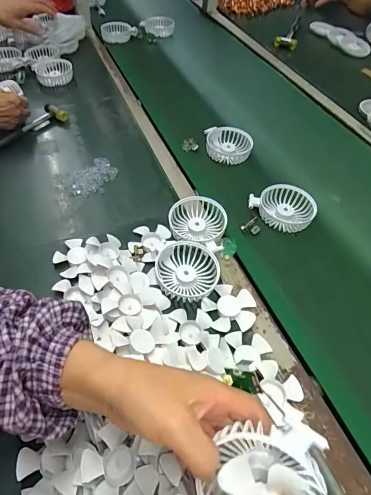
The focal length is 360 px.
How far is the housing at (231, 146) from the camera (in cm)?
73.4
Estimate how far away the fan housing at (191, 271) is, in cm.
51.4
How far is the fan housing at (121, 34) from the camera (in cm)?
112.1
